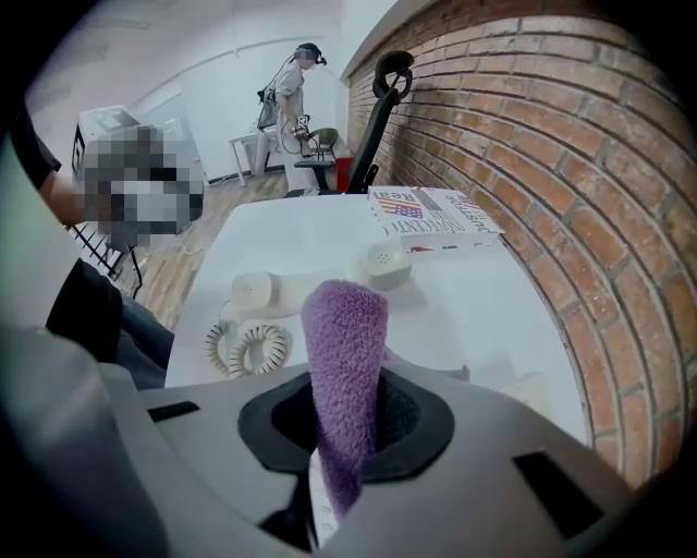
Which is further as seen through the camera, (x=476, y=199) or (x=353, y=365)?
(x=476, y=199)

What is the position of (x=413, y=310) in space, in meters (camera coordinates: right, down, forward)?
(0.078, 0.040, 0.194)

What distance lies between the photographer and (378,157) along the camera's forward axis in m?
1.017

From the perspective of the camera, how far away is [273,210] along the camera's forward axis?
0.318 m

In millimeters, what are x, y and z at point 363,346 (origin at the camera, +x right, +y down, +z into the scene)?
(6, 30, 68)

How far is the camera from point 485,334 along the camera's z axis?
0.174m

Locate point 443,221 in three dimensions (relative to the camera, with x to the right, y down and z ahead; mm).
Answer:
(162, -97, 255)

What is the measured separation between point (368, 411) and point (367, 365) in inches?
0.83

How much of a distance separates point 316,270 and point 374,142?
0.472 metres

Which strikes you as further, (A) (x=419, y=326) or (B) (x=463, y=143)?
(B) (x=463, y=143)

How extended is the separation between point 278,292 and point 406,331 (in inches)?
5.87

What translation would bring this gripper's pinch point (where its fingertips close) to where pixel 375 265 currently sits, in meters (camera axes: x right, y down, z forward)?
(0.035, -0.067, 0.076)

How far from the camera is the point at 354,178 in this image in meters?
0.541

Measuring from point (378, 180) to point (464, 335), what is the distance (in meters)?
1.198

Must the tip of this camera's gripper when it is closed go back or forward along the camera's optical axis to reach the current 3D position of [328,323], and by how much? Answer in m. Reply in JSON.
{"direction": "back", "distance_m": 0.035}

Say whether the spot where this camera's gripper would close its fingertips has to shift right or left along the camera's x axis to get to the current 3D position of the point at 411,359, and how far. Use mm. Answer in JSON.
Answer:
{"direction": "right", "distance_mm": 72}

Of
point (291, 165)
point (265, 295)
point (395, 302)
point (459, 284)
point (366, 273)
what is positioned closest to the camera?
point (265, 295)

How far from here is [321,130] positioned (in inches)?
78.26

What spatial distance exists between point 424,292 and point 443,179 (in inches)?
18.78

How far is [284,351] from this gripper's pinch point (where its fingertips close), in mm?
78

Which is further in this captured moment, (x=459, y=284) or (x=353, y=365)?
(x=459, y=284)

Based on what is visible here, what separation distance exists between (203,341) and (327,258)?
0.653ft

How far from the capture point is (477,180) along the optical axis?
12.95 inches

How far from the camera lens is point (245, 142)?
1.821 metres

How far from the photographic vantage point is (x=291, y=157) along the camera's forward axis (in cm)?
99.0

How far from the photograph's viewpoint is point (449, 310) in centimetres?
19.5

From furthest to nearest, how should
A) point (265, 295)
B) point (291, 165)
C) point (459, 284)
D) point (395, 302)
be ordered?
1. point (291, 165)
2. point (459, 284)
3. point (395, 302)
4. point (265, 295)
